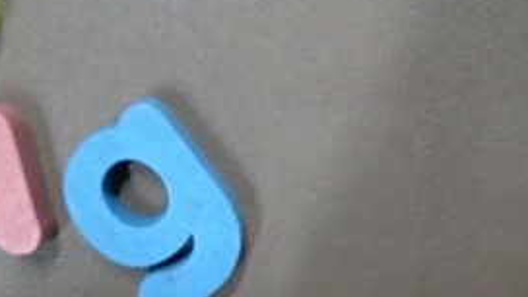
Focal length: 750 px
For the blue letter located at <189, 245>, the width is 3.2 cm.
